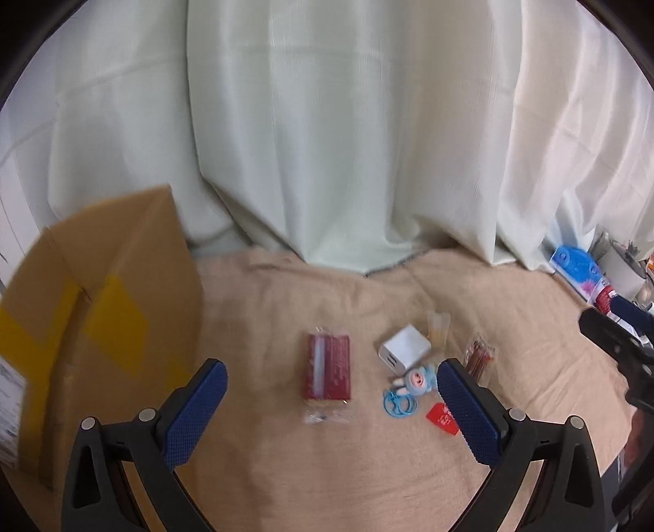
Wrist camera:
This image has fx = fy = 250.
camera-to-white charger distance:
9.9 inches
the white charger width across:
2.0 inches
